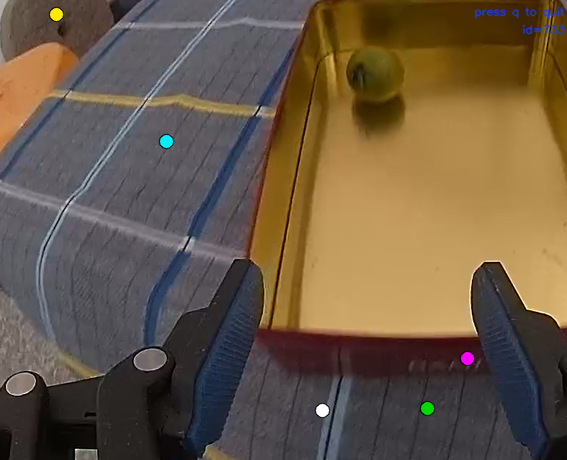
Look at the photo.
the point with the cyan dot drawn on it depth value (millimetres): 311
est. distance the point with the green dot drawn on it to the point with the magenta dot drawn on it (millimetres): 37
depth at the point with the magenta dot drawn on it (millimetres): 160
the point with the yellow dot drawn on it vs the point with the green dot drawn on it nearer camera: point with the green dot drawn on it
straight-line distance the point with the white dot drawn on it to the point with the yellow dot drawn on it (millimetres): 1626
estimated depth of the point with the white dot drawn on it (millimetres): 197
